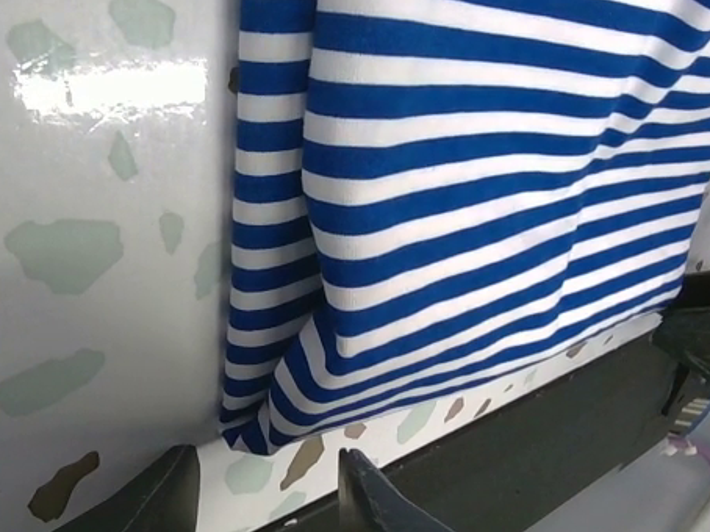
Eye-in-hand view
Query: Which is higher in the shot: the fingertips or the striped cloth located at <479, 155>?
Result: The striped cloth located at <479, 155>
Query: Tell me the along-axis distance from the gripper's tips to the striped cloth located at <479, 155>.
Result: About 30 mm
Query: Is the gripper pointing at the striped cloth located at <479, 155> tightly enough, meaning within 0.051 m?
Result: No
